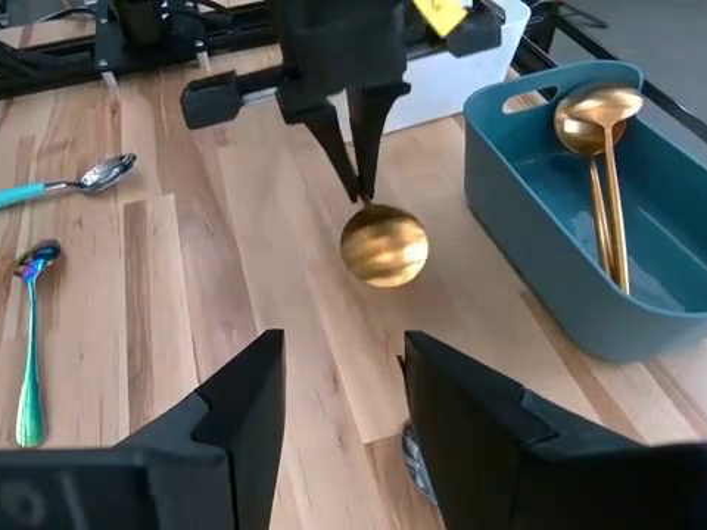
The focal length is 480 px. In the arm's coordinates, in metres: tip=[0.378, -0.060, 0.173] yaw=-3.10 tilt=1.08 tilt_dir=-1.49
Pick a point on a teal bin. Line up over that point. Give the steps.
Teal bin: at (585, 221)
Where the gripper would land: below the image
Gap right in the image ≈ 0.187 m
Gap up in the image ≈ 0.201 m
Image right, in the arm's axes = (cos(yaw), sin(yaw)) = (cos(-3.10), sin(-3.10)) = (-0.999, -0.042)
Image up, in the arm's axes = (-sin(yaw), cos(yaw)) = (0.042, -0.999)
Move = gap right × image right + gap up × image up = 0.187 × (-0.999, -0.042) + 0.201 × (0.042, -0.999) = (-0.178, -0.209) m
Goal = tip + move = (0.378, -0.060) + (-0.178, -0.209) = (0.200, -0.269) m
Length of the move = √((-0.178)² + (-0.209)²) = 0.275 m
Already lined up (within 0.02 m)? 0.275 ≥ 0.02, so no
